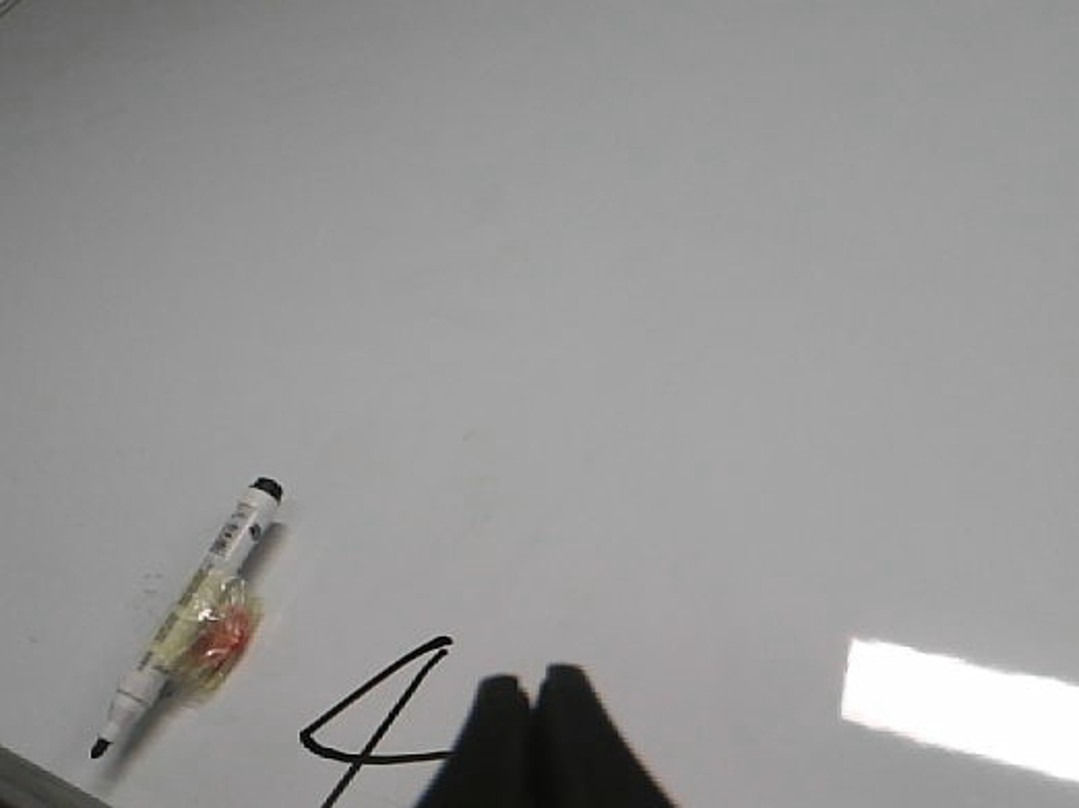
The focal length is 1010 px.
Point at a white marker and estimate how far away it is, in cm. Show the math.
Position in the image: (145, 680)
Endpoints: (95, 757), (274, 481)
Size in the image = √((274 - 95)² + (757 - 481)²) = 329 px
Real size ≈ 13.1 cm
Distance from the camera = focal length × real size / size in the image = 1010 × 13.1 / 329 = 40.2 cm
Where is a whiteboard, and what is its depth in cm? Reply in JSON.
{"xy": [674, 348], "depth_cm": 45.8}
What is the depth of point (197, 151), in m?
0.686
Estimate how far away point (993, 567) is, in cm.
35.4
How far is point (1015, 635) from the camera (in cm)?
33.7
